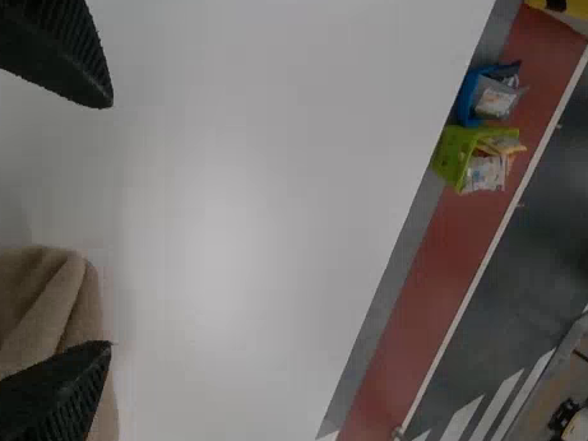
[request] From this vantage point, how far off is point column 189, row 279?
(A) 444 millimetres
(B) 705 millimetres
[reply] (A)
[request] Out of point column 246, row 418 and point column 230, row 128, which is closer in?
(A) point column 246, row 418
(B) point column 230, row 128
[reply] (B)
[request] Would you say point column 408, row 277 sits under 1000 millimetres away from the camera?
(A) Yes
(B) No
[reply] (B)
